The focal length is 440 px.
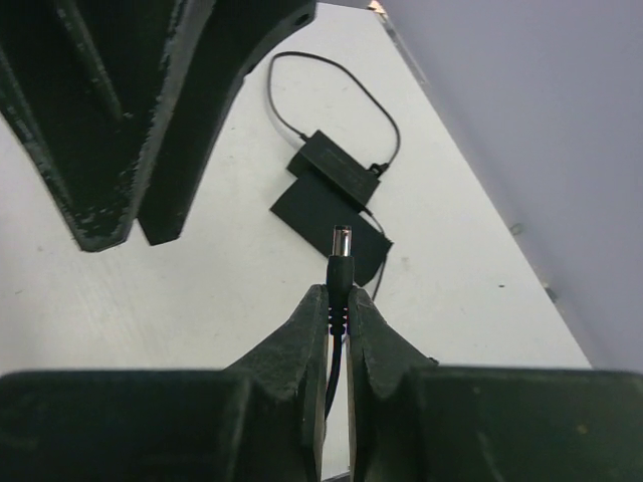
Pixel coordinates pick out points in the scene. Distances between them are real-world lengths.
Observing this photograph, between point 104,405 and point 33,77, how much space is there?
11.2 cm

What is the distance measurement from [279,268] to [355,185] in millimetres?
144

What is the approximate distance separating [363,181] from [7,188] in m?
0.357

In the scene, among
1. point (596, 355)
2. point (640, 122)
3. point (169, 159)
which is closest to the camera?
point (169, 159)

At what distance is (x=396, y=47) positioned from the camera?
83.1cm

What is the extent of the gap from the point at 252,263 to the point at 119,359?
0.153 meters

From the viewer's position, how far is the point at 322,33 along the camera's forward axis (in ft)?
2.342

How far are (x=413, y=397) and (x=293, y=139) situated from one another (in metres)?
0.553

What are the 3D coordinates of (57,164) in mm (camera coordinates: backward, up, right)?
(-115, 20, -68)

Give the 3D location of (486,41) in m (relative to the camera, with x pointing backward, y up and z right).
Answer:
(-0.719, 0.338, 0.281)

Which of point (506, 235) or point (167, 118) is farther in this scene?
point (506, 235)

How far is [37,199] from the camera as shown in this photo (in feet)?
1.265

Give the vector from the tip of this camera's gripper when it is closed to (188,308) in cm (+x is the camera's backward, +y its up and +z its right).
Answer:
(-25.4, -4.4, -12.6)

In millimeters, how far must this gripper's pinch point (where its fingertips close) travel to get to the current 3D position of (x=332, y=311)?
15

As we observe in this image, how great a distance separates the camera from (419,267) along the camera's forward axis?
1.876ft

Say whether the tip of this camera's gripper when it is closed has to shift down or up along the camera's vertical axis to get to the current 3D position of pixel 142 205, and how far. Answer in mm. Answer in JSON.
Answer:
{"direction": "up", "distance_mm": 31}

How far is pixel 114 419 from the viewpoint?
0.032m

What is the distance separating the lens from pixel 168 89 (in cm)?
11.8

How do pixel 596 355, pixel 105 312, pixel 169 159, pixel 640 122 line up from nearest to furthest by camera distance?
1. pixel 169 159
2. pixel 105 312
3. pixel 640 122
4. pixel 596 355

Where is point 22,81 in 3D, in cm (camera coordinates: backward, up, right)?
(-11.2, 4.0, -7.5)

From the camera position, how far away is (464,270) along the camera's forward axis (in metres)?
0.613

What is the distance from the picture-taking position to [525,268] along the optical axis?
68.9 cm

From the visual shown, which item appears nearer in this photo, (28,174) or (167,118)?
(167,118)

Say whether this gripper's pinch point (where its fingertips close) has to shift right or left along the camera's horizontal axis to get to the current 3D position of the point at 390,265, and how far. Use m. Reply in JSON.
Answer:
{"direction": "right", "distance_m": 0.082}

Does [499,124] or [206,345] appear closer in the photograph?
[206,345]

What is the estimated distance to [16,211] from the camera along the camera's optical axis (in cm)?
37.3

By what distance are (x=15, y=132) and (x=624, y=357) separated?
0.801 metres
